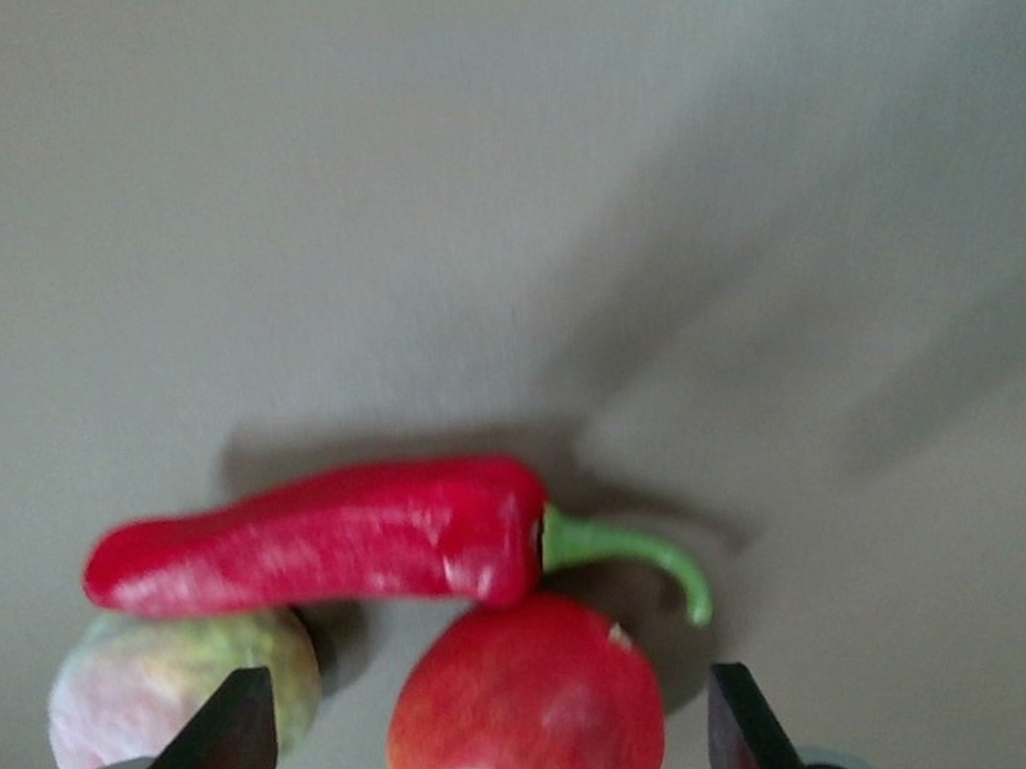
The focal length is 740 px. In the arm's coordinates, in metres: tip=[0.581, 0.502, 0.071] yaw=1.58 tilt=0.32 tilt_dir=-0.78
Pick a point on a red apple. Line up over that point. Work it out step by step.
Red apple: at (526, 731)
Going straight down, the gripper lands at: (531, 589)
Error right in the picture: about 0.006 m
Error up in the picture: about -0.018 m
Picture right, in the arm's axes = (cos(yaw), sin(yaw)) = (cos(1.58), sin(1.58)) = (-0.009, 1.000)
Picture up, in the arm's axes = (-sin(yaw), cos(yaw)) = (-1.000, -0.009)
Move = error right * picture right + error up * picture up = 0.006 * (-0.009, 1.000) + (-0.018) * (-1.000, -0.009) = (0.018, 0.006) m
Goal = tip + move = (0.581, 0.502) + (0.018, 0.006) = (0.599, 0.508) m
Distance to move = sqrt(0.018^2 + 0.006^2) = 0.019 m
Lined up before the move (within 0.02 m)? 0.019 < 0.02, so yes
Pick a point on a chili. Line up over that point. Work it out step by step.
Chili: at (471, 528)
Going straight down, the gripper lands at: (531, 589)
Error right in the picture: about -0.015 m
Error up in the picture: about 0.019 m
Picture right, in the arm's axes = (cos(yaw), sin(yaw)) = (cos(1.58), sin(1.58)) = (-0.009, 1.000)
Picture up, in the arm's axes = (-sin(yaw), cos(yaw)) = (-1.000, -0.009)
Move = error right * picture right + error up * picture up = -0.015 * (-0.009, 1.000) + 0.019 * (-1.000, -0.009) = (-0.019, -0.015) m
Goal = tip + move = (0.581, 0.502) + (-0.019, -0.015) = (0.562, 0.487) m
Distance to move = sqrt((-0.019)^2 + (-0.015)^2) = 0.024 m
Lined up before the move (within 0.02 m)? 0.024 >= 0.02, so no
